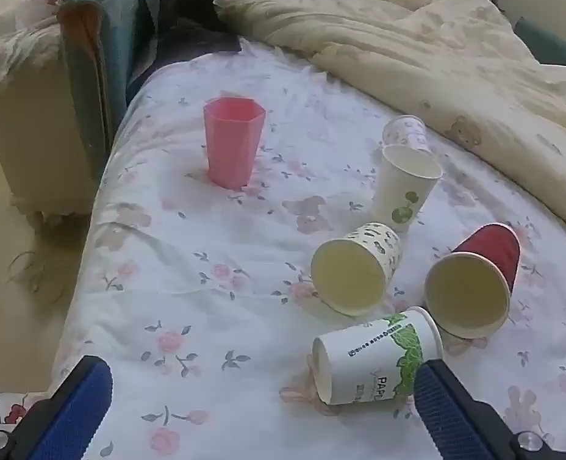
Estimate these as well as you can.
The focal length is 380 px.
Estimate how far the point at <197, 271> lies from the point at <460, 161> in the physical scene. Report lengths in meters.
0.436 metres
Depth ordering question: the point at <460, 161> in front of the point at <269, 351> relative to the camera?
No
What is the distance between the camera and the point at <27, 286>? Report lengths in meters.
0.818 metres
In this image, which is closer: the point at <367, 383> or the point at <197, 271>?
The point at <367, 383>
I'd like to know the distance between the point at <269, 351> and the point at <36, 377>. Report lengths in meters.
0.685 metres
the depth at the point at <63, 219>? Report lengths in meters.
0.971 metres
